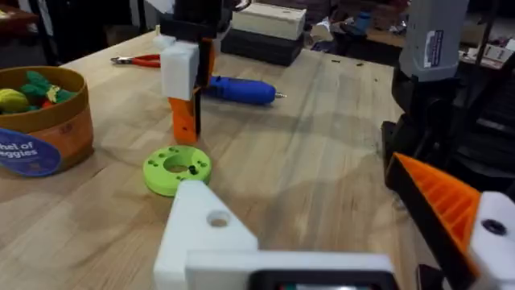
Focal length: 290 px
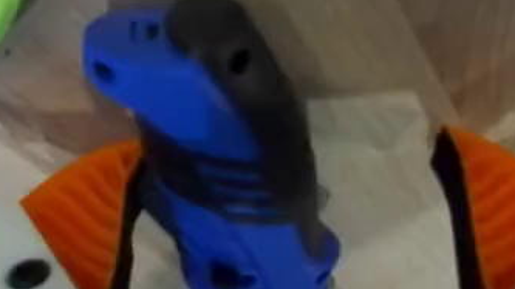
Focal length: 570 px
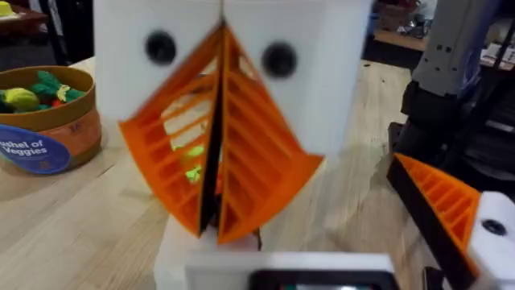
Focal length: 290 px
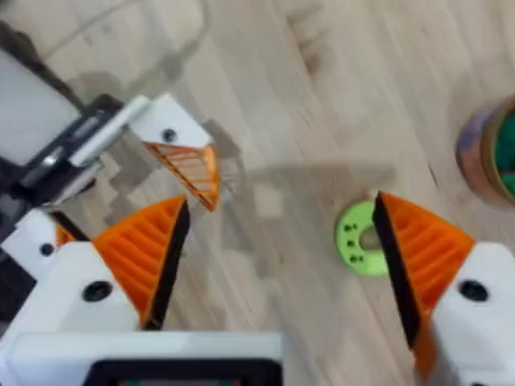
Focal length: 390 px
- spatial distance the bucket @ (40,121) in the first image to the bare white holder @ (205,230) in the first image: 0.31 metres
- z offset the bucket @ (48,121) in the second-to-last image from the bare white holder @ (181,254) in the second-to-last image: 0.22 metres
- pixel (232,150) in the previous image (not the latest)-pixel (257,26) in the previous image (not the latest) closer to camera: pixel (257,26) in the previous image (not the latest)
